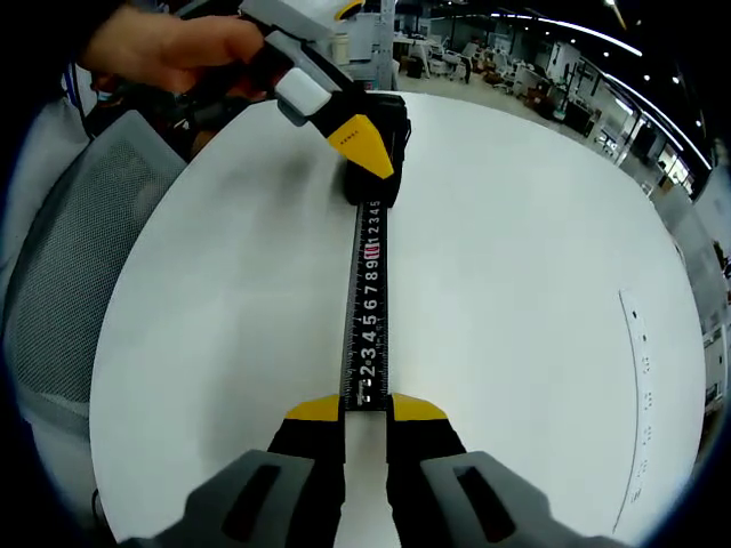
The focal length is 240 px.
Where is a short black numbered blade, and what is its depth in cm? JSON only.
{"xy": [363, 391], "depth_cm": 11.2}
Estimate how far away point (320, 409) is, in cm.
8.8
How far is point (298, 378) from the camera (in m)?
0.132
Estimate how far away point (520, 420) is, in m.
0.117
